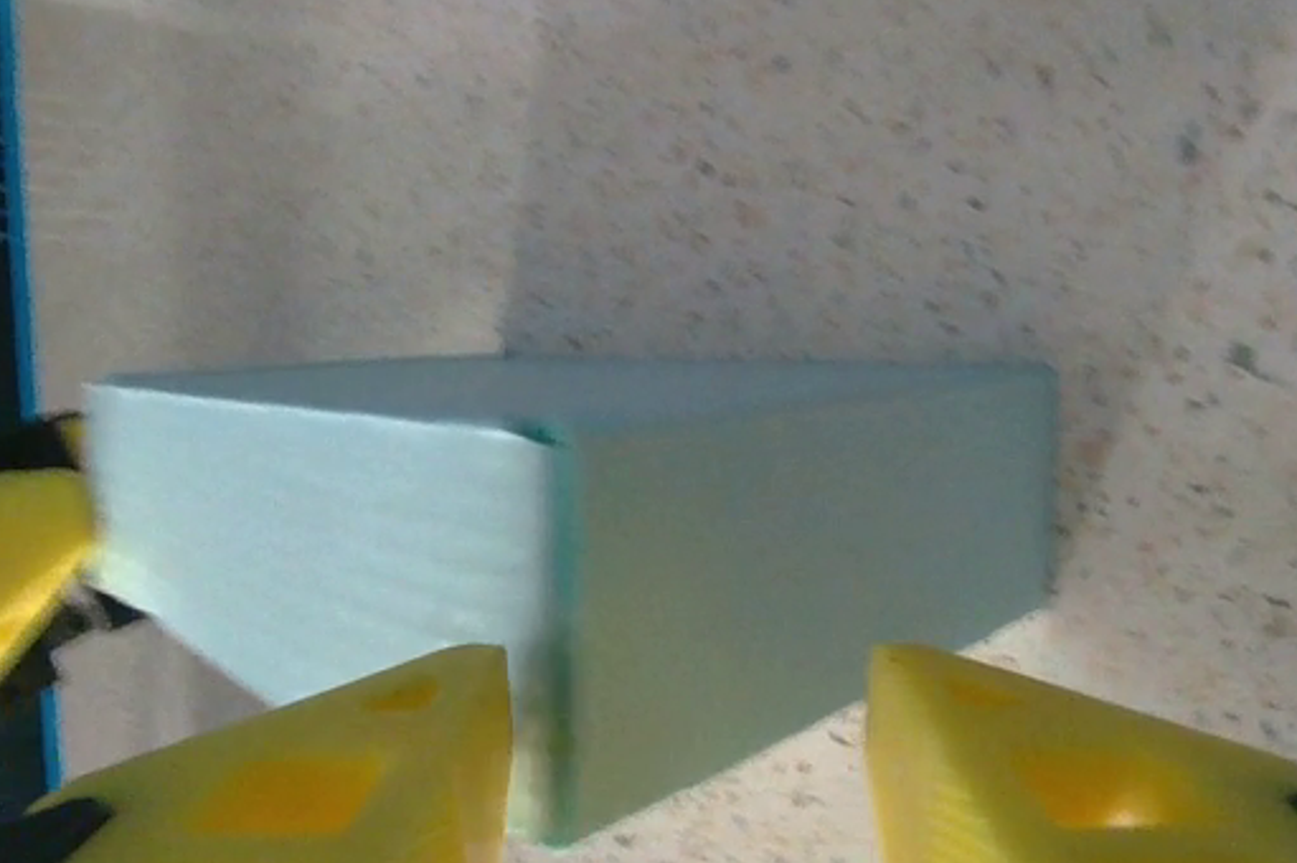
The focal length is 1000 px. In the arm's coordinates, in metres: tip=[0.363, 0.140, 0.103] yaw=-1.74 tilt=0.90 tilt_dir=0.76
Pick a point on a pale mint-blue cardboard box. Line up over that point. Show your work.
Pale mint-blue cardboard box: at (689, 541)
Spot straight below the gripper: (1094, 549)
Gap right in the image ≈ -0.006 m
Gap up in the image ≈ 0.013 m
Image right, in the arm's axes = (cos(yaw), sin(yaw)) = (cos(-1.74), sin(-1.74)) = (-0.168, -0.986)
Image up, in the arm's axes = (-sin(yaw), cos(yaw)) = (0.986, -0.168)
Move = gap right · image right + gap up · image up = -0.006 · (-0.168, -0.986) + 0.013 · (0.986, -0.168) = (0.014, 0.004) m
Goal = tip + move = (0.363, 0.140) + (0.014, 0.004) = (0.377, 0.144) m
Length of the move = √(0.014² + 0.004²) = 0.015 m
Lined up already (within 0.02 m)? 0.015 < 0.02, so yes
